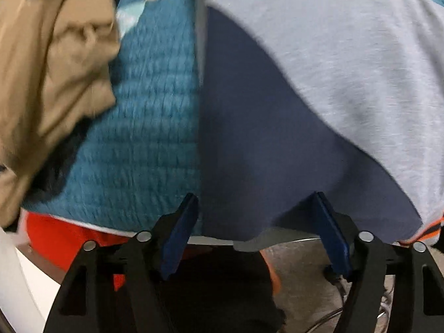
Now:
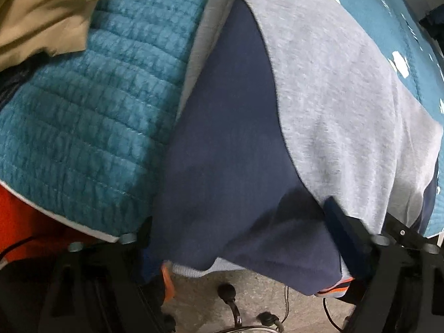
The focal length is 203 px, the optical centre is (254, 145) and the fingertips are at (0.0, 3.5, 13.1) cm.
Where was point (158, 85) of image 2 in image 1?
[184, 101]
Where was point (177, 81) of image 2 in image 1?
[197, 91]
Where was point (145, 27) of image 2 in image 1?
[156, 62]
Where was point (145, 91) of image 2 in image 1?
[175, 110]
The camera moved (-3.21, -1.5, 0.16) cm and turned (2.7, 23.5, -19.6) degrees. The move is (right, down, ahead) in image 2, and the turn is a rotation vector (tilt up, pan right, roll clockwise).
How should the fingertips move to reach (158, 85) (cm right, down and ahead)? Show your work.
In image 1: (184, 101)
Lens distortion: too large to triangulate
Estimated depth ~ 11.5 cm
Right of the camera ~ -6.1 cm
Down from the camera ~ -3.8 cm
Offset = (right, down, depth) - fingertips = (-6.1, -3.8, 11.5) - (0.0, 3.5, 13.1) = (-6.1, -7.3, -1.6) cm
Between the fingers? no
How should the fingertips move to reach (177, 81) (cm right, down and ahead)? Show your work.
In image 1: (197, 91)
Lens distortion: too large to triangulate
Estimated depth ~ 12.1 cm
Right of the camera ~ -5.1 cm
Down from the camera ~ -4.2 cm
Offset = (right, down, depth) - fingertips = (-5.1, -4.2, 12.1) - (0.0, 3.5, 13.1) = (-5.1, -7.7, -1.0) cm
Between the fingers? no
